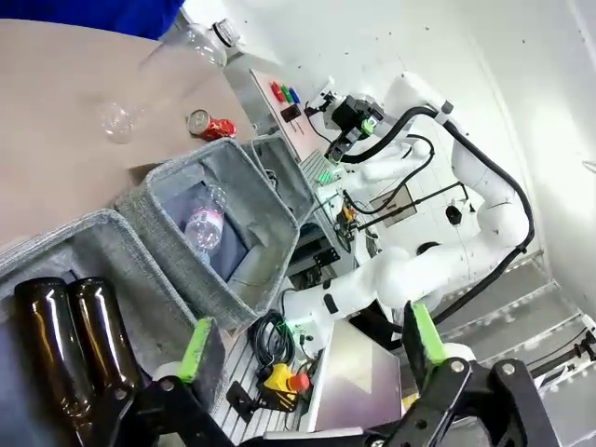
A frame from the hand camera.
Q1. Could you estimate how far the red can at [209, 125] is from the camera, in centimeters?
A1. 64.8

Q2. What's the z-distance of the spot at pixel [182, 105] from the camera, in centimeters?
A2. 66.1

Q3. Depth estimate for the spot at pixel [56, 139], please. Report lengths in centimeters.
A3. 33.1

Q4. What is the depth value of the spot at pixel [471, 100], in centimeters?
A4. 326.4

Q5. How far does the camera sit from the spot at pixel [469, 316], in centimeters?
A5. 382.9

